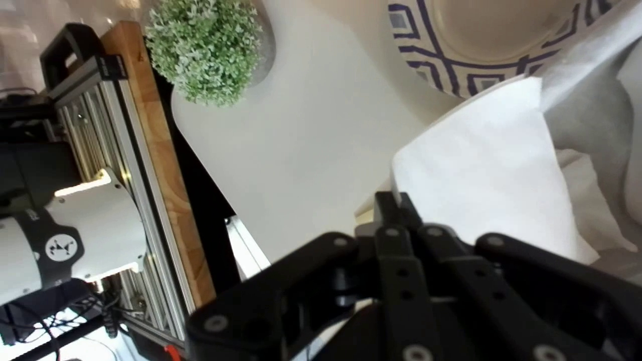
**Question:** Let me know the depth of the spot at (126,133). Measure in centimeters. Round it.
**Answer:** 57

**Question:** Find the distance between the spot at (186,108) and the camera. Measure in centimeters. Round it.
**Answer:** 57

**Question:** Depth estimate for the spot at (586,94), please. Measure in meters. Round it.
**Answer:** 0.24

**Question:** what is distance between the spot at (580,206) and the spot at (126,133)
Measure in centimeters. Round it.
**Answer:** 58

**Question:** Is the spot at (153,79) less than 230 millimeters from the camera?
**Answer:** no

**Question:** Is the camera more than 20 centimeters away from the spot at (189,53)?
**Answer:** yes

